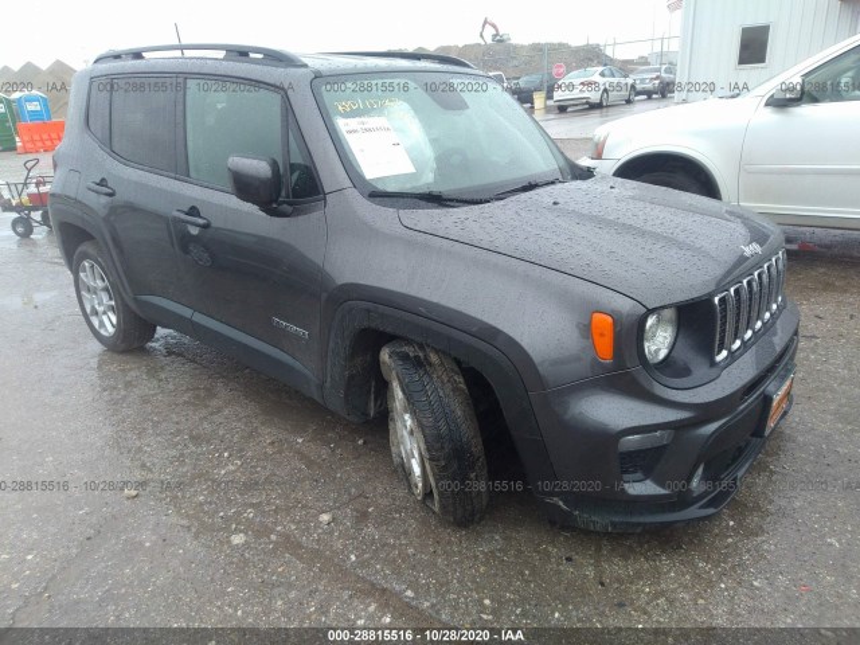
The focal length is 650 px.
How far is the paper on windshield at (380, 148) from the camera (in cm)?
286.5
